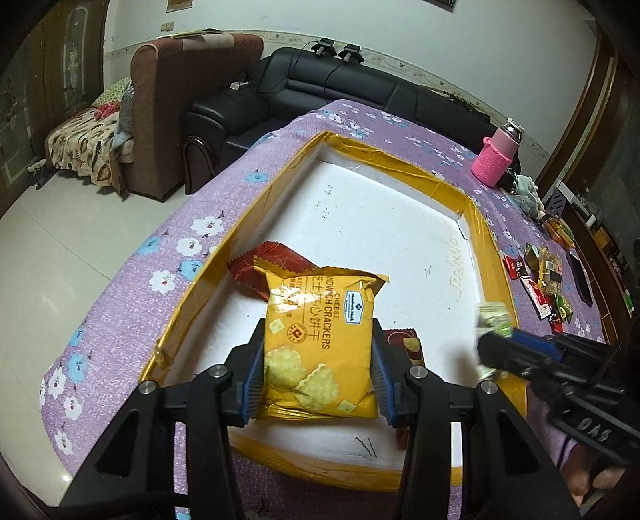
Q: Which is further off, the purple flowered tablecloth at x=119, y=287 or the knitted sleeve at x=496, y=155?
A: the knitted sleeve
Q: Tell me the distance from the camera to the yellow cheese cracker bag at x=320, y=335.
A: 0.096 metres
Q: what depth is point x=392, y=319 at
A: 0.174 metres
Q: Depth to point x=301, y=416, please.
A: 0.090 metres
